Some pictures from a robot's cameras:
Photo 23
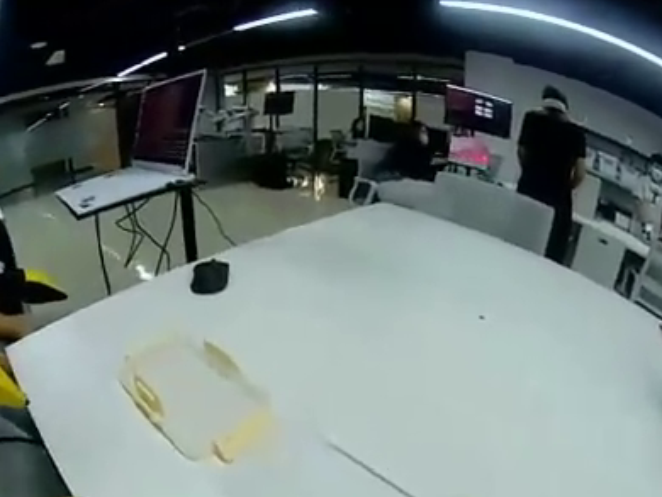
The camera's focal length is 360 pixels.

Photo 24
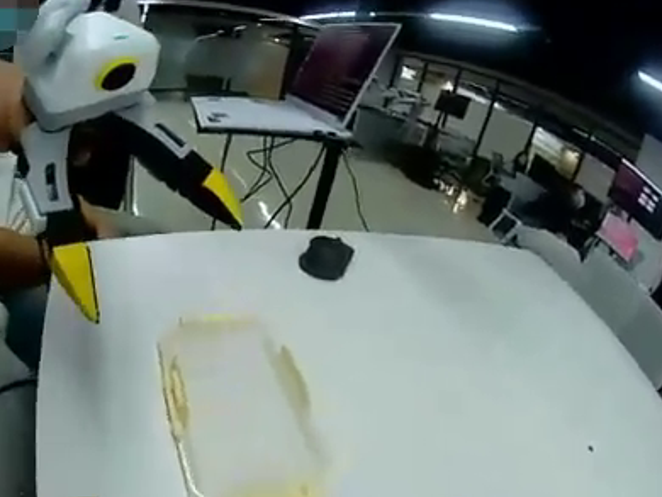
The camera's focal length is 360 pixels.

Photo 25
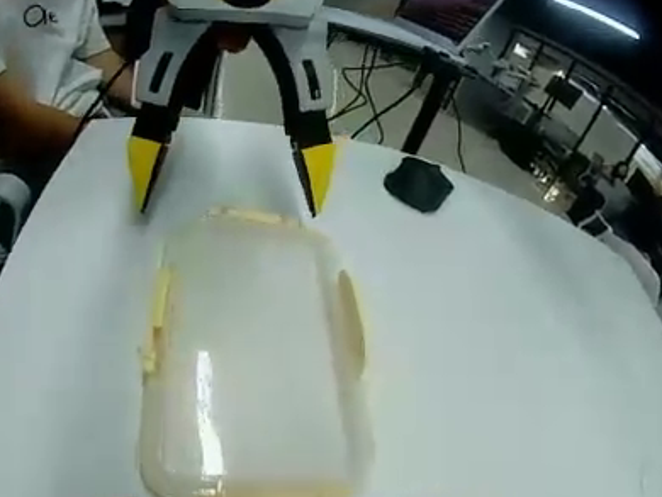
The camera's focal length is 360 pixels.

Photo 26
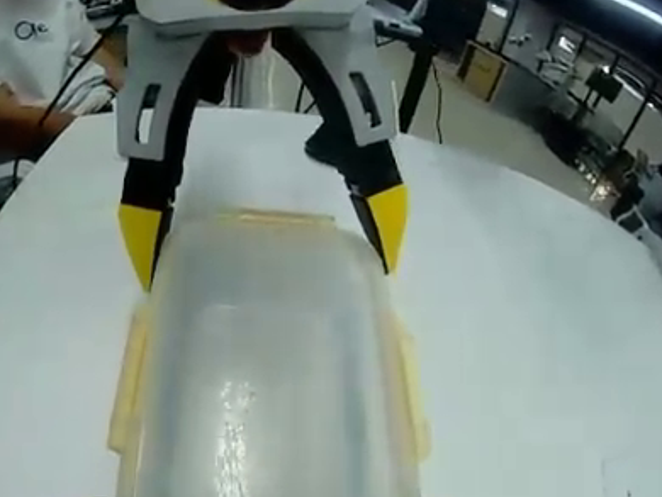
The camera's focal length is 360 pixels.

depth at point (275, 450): 0.14 m
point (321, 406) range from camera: 0.16 m
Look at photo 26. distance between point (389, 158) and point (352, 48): 0.05 m
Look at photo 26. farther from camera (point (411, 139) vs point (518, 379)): point (411, 139)
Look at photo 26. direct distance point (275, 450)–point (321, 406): 0.03 m
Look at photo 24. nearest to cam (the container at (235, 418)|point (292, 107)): the container at (235, 418)
